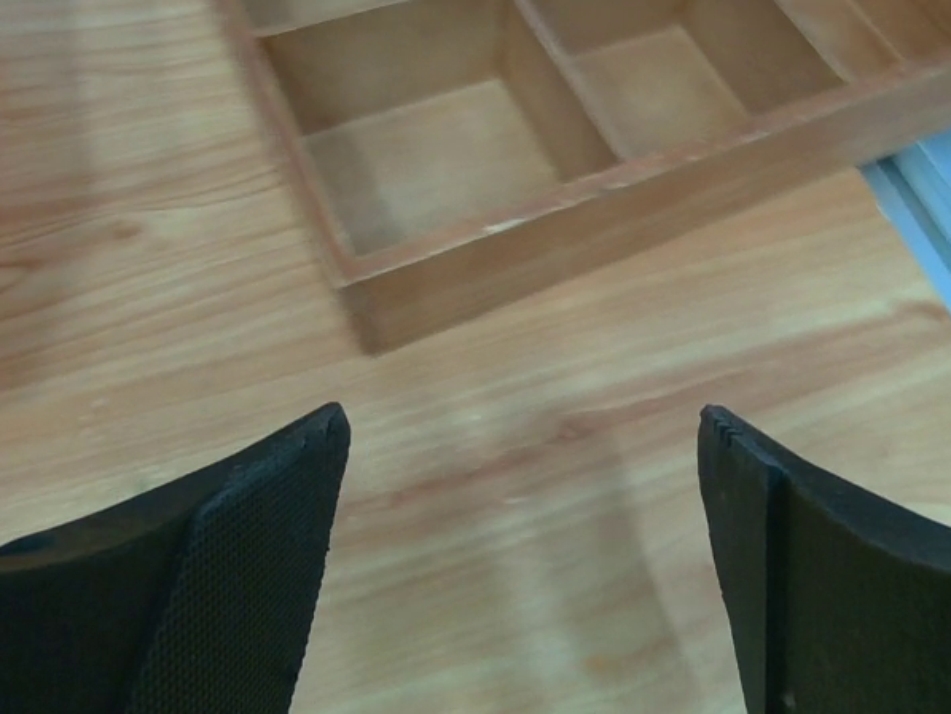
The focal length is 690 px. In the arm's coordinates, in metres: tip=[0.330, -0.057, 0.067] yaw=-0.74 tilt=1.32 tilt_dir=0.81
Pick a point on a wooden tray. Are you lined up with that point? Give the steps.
Wooden tray: pixel (536, 107)
Spot straight below the gripper: (510, 487)
Error right in the image ≈ 0.004 m
Error up in the image ≈ 0.131 m
Image right, in the arm's axes = (cos(yaw), sin(yaw)) = (cos(-0.74), sin(-0.74)) = (0.738, -0.674)
Image up, in the arm's axes = (-sin(yaw), cos(yaw)) = (0.674, 0.738)
Move = error right × image right + error up × image up = 0.004 × (0.738, -0.674) + 0.131 × (0.674, 0.738) = (0.091, 0.094) m
Target = tip + move = (0.330, -0.057) + (0.091, 0.094) = (0.421, 0.037) m
Length of the move = √(0.091² + 0.094²) = 0.131 m
Lined up (within 0.02 m)? 0.131 ≥ 0.02, so no
